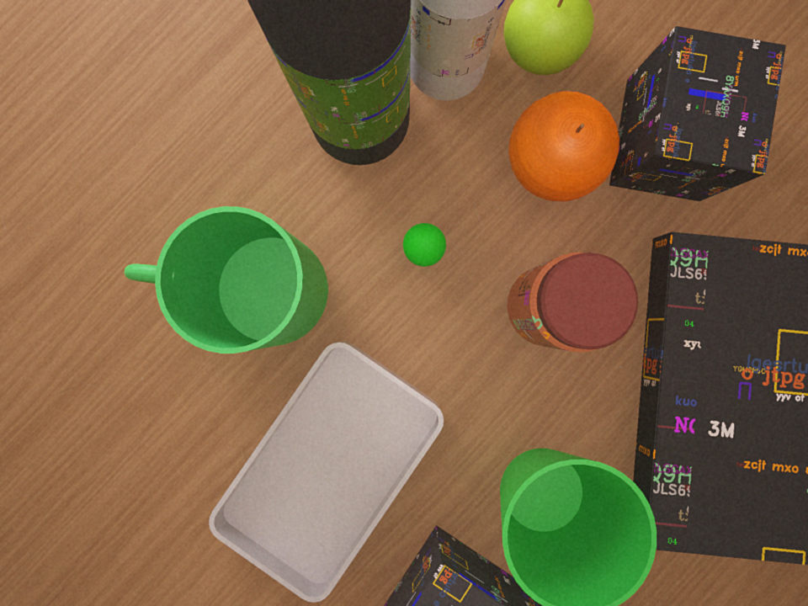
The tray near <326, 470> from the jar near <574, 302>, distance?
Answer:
22.1 cm.
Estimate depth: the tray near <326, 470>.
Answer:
41.6 cm.
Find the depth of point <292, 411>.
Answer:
41.7 cm.
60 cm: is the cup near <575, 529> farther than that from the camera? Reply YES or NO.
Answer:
NO.
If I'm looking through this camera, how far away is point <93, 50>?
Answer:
43.1 cm.
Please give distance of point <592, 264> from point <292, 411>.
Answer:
23.8 cm.
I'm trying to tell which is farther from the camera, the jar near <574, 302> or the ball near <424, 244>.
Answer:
The ball.
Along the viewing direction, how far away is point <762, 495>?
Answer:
38.6 cm.
